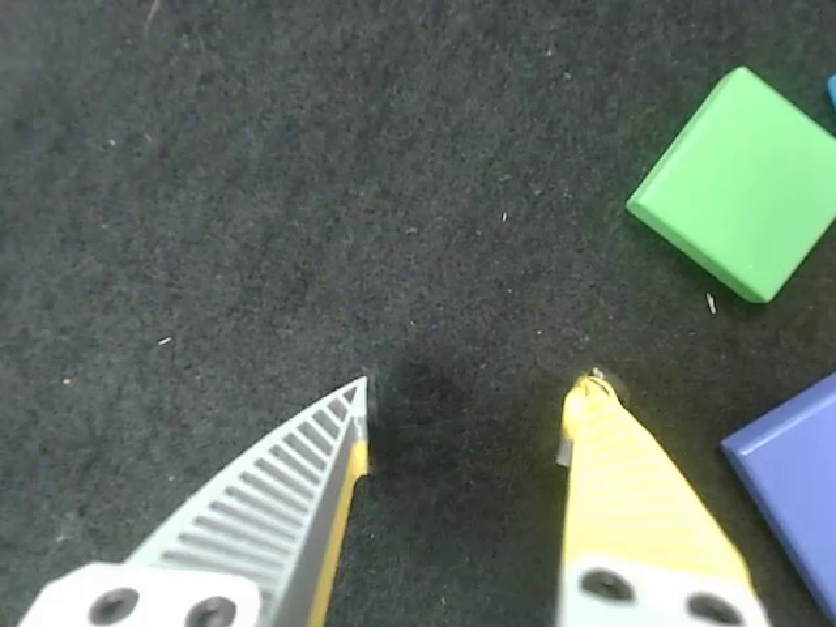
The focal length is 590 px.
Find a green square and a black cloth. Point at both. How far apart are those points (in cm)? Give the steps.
Green square: at (741, 190), depth ≈ 12.0 cm
Black cloth: at (318, 192), depth ≈ 13.0 cm
Difference across the image ≈ 8.6 cm
Depth difference = 13.0 − 12.0 = 1.0 cm
Straight-line distance = √(difference across the image² + depth difference²) = √(8.6² + 1.0²) = 8.7 cm
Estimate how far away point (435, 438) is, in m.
0.132
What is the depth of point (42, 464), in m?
0.135
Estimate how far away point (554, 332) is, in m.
0.130
